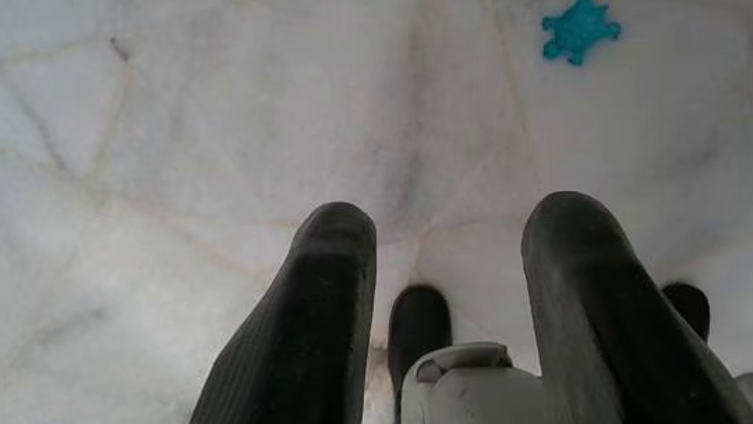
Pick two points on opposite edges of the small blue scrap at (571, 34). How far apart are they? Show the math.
True span ≈ 9.2 cm
Opposite edges: (545, 57), (607, 5)
Span in the image = √((607 - 545)² + (57 - 5)²) = 81 px
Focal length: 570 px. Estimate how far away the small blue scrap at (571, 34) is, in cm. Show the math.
Depth = focal length · true span / span in the image = 570 · 9.2 / 81 = 64.7 cm
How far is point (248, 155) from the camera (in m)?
0.631
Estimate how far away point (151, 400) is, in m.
0.621
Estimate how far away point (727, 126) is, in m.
0.643
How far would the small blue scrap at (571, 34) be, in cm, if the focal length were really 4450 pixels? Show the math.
Depth = focal length · true span / span in the image = 4450 · 9.2 / 81 = 505.4 cm
